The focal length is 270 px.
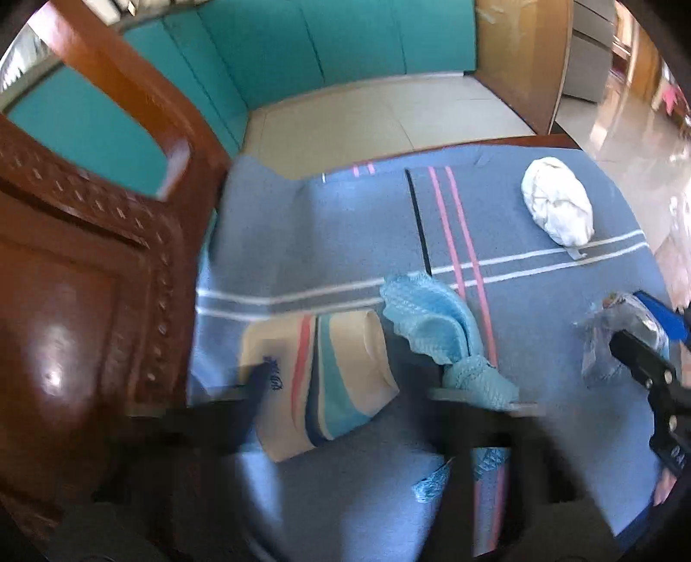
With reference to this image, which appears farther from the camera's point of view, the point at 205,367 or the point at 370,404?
the point at 205,367

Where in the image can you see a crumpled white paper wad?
[557,203]

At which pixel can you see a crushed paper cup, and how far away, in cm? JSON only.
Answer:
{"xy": [320, 381], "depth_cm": 11.0}

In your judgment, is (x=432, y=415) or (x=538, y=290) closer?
(x=432, y=415)

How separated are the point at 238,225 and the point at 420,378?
151 mm

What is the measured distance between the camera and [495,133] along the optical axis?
2.564ft

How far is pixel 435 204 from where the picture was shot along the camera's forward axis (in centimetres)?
17.2

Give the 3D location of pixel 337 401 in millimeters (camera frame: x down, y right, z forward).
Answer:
(55, 1, 109)

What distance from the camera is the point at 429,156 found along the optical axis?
188 millimetres

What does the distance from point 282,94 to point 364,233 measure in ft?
4.27

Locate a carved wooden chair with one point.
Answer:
(87, 260)

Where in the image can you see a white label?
[599, 346]

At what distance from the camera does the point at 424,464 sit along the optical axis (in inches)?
4.33

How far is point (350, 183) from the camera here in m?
0.20

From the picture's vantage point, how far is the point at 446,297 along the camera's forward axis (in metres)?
0.13

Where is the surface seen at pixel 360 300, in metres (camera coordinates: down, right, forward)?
(0.013, 0.015, 0.161)

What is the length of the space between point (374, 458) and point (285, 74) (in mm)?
1404

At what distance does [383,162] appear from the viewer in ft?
0.65

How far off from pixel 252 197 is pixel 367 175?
90 millimetres

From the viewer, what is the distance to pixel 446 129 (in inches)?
32.81

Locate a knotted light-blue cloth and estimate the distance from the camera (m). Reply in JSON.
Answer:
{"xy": [449, 337], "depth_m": 0.123}

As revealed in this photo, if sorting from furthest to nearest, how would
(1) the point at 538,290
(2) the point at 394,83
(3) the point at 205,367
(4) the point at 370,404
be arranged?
(2) the point at 394,83
(3) the point at 205,367
(1) the point at 538,290
(4) the point at 370,404
